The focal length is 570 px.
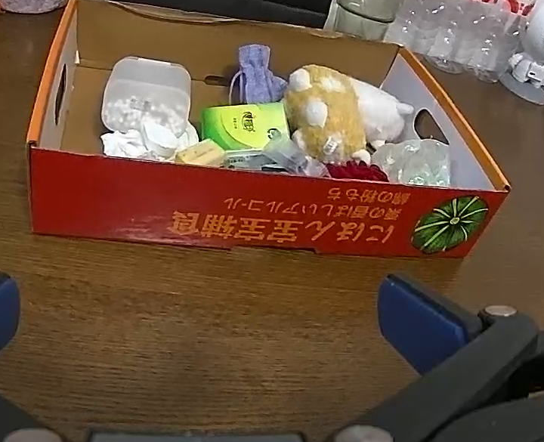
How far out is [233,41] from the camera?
0.51m

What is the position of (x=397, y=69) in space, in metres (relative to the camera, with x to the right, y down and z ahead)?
(0.130, -0.150, 0.548)

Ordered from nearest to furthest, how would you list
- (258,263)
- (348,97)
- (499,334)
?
(499,334) → (258,263) → (348,97)

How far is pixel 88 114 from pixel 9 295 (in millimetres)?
352

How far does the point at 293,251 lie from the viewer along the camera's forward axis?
1.288ft

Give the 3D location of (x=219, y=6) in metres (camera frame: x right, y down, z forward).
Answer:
(-0.053, -0.227, 0.568)

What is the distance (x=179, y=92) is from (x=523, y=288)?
1.027 feet

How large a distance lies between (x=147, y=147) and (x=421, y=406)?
0.33 m

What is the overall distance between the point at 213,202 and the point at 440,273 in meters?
0.19

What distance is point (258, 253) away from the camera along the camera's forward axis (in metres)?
0.38

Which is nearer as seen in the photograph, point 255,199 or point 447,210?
point 255,199

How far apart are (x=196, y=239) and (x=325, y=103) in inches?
6.12

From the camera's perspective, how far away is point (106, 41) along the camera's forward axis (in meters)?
0.48

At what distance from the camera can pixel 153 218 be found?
0.34 m

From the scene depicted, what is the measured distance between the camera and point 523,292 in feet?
1.39

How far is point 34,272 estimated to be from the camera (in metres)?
0.32

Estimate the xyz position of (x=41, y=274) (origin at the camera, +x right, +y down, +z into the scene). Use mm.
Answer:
(-136, 35, 319)

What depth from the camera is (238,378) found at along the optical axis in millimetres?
306

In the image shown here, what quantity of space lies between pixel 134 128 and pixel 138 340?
15.8 cm

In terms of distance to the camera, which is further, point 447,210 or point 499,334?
point 447,210

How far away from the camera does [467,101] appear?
26.31 inches

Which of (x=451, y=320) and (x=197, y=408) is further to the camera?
(x=197, y=408)

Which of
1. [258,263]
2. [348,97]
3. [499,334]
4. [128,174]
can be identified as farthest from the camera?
[348,97]
